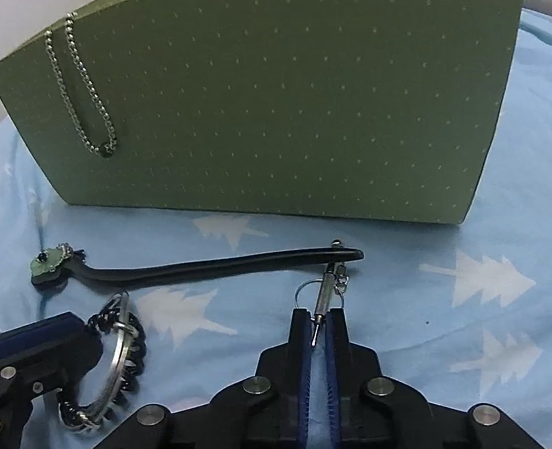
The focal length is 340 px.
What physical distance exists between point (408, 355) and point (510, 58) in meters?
0.101

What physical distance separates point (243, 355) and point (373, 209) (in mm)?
78

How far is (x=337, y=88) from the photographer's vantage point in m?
0.102

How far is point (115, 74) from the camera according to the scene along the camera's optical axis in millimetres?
116

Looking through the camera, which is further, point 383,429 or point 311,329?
point 311,329

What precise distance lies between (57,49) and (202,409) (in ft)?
0.485

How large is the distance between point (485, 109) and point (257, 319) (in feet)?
0.357

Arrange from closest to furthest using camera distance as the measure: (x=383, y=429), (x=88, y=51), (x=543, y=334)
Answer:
1. (x=383, y=429)
2. (x=543, y=334)
3. (x=88, y=51)

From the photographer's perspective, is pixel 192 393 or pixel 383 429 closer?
pixel 383 429

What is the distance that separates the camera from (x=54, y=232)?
7.12 inches

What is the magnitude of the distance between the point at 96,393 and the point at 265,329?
7.5 cm

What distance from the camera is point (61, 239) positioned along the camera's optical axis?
17.5 cm

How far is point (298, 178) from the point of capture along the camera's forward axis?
0.137 m

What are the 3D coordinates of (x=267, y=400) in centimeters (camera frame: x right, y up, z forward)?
(-0.3, -4.2, 7.3)

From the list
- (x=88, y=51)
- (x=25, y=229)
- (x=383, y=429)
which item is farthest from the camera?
(x=25, y=229)

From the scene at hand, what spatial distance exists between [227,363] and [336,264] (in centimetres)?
5.7

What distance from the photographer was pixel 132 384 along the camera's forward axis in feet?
0.355

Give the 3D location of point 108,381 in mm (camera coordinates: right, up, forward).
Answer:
(-63, -56, 105)

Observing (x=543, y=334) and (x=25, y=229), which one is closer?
(x=543, y=334)

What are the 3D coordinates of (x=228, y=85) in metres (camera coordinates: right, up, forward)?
(-0.018, 0.049, 0.112)

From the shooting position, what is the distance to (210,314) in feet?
0.417

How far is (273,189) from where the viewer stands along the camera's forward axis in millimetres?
145

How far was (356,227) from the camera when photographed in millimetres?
146
